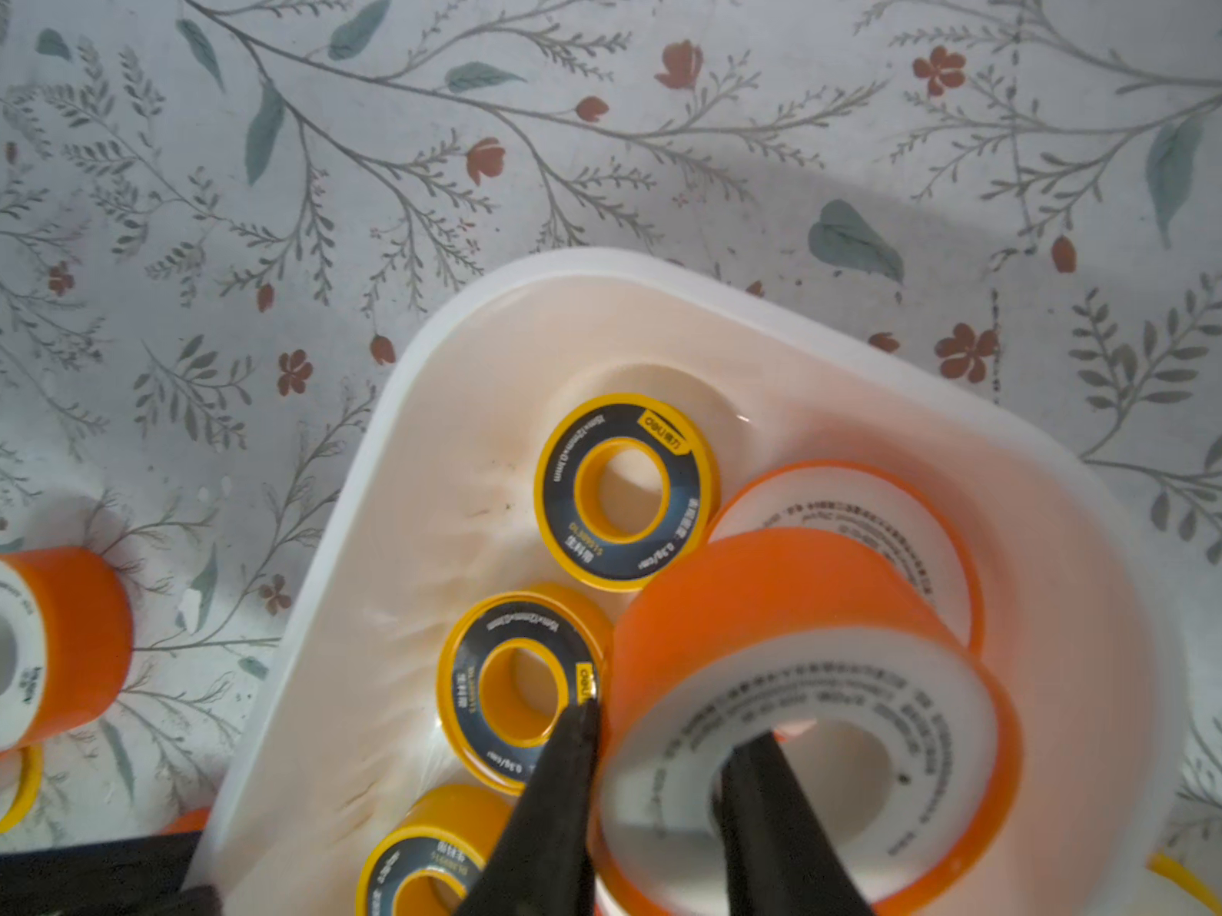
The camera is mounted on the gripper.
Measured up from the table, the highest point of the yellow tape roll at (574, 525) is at 22 millimetres.
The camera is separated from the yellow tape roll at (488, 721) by 156 millimetres.
